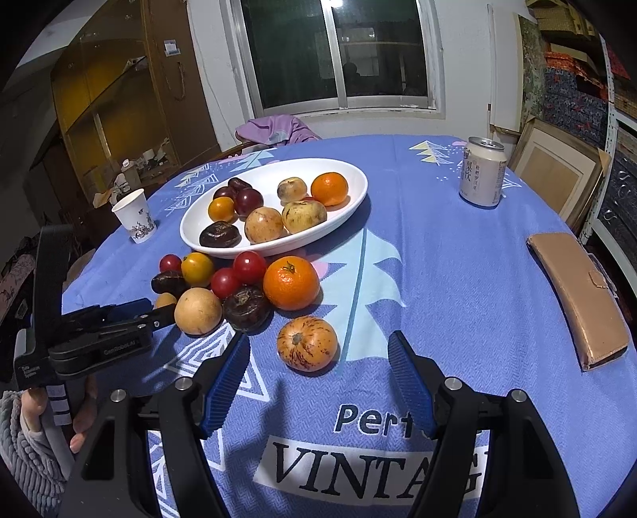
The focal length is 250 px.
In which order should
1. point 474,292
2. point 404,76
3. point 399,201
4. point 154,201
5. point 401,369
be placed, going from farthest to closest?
point 404,76 > point 154,201 > point 399,201 > point 474,292 > point 401,369

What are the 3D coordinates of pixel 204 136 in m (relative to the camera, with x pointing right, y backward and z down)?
(-0.693, -1.187, -0.811)

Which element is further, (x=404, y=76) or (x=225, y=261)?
(x=404, y=76)

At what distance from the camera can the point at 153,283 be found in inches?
8.57

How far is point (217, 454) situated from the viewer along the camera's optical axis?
119 mm

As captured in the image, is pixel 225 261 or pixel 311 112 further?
pixel 311 112

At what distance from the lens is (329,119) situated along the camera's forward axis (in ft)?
3.943

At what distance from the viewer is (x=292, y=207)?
0.235 m

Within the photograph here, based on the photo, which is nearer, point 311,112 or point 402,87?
point 402,87

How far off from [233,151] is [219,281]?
1129 mm

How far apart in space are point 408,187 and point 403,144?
233 mm

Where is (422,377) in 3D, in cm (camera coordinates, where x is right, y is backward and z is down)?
(3.8, -7.9, 3.9)

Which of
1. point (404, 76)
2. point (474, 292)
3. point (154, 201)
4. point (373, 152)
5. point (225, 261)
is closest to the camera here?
point (474, 292)

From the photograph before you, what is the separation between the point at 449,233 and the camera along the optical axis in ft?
0.816

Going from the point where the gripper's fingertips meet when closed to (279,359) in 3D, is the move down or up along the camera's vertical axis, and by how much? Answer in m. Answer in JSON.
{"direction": "down", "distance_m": 0.029}

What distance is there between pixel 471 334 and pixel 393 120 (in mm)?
1348

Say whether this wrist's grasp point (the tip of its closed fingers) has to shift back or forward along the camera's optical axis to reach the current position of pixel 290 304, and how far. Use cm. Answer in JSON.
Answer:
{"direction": "forward", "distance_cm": 5.8}

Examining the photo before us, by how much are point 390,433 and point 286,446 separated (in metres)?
0.064

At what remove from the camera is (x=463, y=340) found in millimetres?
156

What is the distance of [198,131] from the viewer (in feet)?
3.709

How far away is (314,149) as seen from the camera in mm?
522

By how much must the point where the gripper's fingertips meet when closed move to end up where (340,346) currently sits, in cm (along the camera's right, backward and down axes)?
(1.4, -4.5, 1.8)

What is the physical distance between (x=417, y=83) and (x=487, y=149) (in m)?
1.284

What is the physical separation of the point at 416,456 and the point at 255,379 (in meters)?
0.122

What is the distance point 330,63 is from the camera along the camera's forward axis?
1.040 m

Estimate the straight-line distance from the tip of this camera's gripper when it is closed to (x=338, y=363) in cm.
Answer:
4.6

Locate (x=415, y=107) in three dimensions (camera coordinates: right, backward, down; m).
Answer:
(0.557, -1.127, -0.968)
